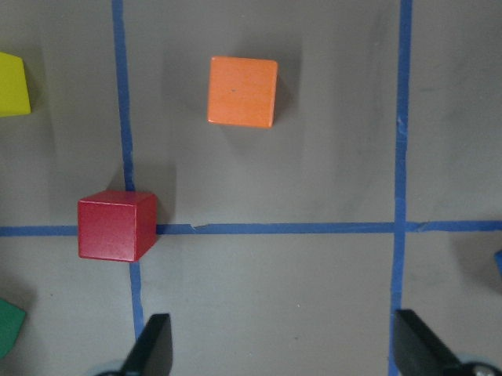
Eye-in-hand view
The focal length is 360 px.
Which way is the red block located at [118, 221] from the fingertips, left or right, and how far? That's 119 millimeters to the left.
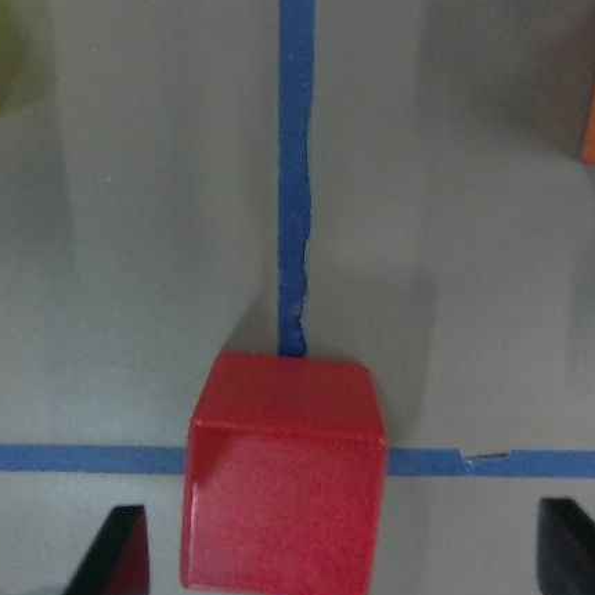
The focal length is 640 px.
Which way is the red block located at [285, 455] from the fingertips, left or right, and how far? That's 13 millimeters to the left.
